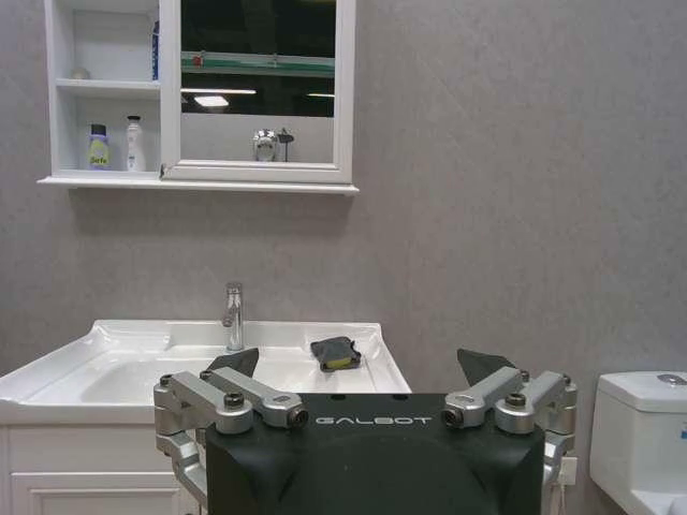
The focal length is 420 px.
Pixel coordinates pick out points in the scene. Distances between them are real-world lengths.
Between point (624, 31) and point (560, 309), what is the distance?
1.809ft

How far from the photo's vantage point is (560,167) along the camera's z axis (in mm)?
815

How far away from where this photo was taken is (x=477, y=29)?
2.558 ft

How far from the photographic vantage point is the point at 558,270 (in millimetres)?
834

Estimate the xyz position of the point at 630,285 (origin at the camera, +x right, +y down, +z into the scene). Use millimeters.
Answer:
(596, 51, 848)

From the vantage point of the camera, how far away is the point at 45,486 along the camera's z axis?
620 millimetres

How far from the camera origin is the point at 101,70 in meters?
0.761

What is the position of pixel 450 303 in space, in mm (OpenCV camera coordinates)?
(220, 83, 827)

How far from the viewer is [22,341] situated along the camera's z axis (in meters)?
0.786

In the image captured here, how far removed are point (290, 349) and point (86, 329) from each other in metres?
0.388

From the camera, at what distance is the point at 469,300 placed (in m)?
0.829

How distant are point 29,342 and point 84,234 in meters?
0.234

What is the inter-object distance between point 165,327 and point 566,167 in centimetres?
83.7

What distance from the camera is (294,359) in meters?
0.807

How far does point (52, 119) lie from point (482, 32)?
79.6 centimetres

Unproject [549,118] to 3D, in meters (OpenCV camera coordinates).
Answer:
(0.407, -0.276, 0.805)

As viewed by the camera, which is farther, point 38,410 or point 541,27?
point 541,27

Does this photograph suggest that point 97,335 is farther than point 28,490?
Yes

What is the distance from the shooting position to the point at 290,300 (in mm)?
807

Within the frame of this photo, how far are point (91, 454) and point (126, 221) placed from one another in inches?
15.53

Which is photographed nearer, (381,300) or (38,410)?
(38,410)
